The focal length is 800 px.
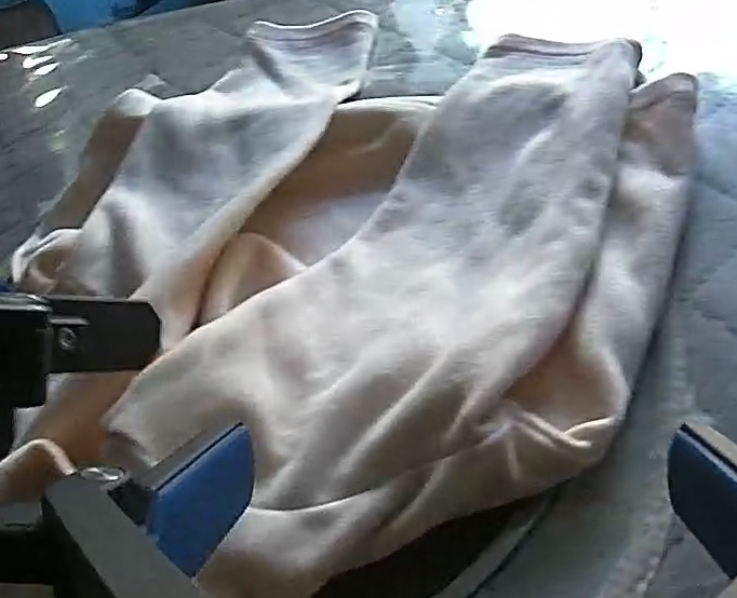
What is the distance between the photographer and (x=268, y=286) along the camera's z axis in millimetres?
285

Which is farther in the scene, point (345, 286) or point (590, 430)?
point (345, 286)

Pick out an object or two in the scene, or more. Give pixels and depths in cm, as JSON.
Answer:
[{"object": "cream garment", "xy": [417, 269], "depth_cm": 28.0}]

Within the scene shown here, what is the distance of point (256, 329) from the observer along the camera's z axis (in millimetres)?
240

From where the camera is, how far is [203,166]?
34.1 cm

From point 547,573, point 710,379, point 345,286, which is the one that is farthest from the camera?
point 345,286

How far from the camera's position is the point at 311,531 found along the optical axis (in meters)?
0.200

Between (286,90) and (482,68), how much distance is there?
10.6cm

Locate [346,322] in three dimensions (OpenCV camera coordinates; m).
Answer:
(-0.007, 0.008, 0.261)

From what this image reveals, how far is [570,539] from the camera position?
7.70 inches

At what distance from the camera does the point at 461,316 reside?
249mm

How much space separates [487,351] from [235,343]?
7.0cm

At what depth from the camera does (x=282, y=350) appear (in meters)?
0.244

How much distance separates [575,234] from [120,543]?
0.204 meters

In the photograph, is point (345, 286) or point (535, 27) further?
point (535, 27)

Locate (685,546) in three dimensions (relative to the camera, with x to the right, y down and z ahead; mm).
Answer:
(78, 63, 184)

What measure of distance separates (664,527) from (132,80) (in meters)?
0.426

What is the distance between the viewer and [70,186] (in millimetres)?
374
